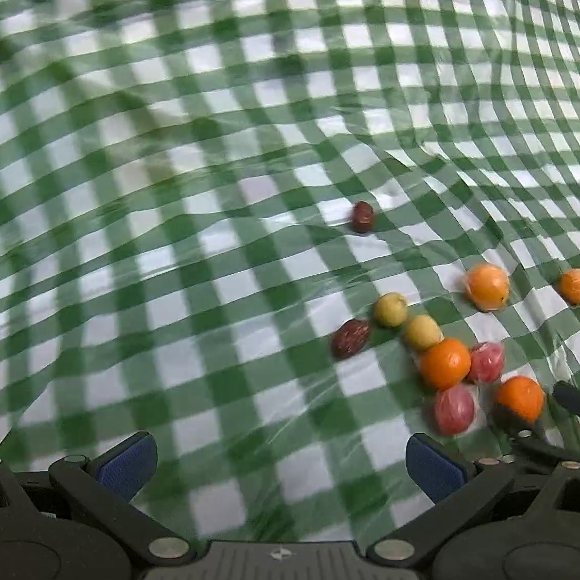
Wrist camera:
**To bring the green checked cloth at pixel (119, 193) to the small yellow round fruit at pixel (391, 307), is the motion to the right or to the left in the image? Format: JSON**
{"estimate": "right"}

**With the green checked cloth at pixel (119, 193) as the fixed target, is the small yellow round fruit at pixel (391, 307) moved down or up in the image? Format: JSON**
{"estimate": "up"}

**Is the small yellow round fruit at pixel (391, 307) too wide to go between the gripper's fingers at their full opening of 0.51 in? Format: JSON**
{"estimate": true}

